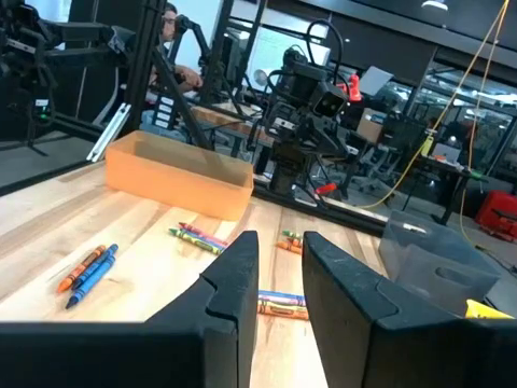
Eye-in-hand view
For the fingers to point straight at the blue crayon at (x=80, y=292), how much horizontal and vertical travel is needed?
Answer: left 178 mm / down 147 mm
left or right for the red crayon at (x=185, y=226)
Answer: left
find the forward offset of the blue crayon at (x=80, y=292) from the fingertips along the tool axis
Answer: 178 mm
